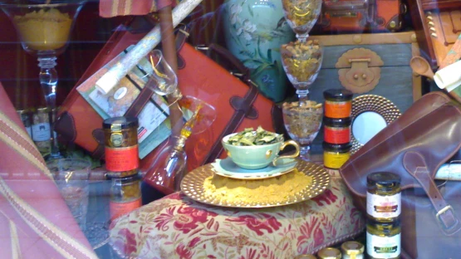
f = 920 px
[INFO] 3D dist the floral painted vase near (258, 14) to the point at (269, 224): 0.6 m.
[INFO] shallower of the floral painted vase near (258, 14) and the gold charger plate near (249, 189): The gold charger plate.
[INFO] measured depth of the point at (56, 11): 1.9 m.
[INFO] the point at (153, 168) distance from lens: 1.9 m.
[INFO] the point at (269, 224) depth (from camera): 1.7 m.
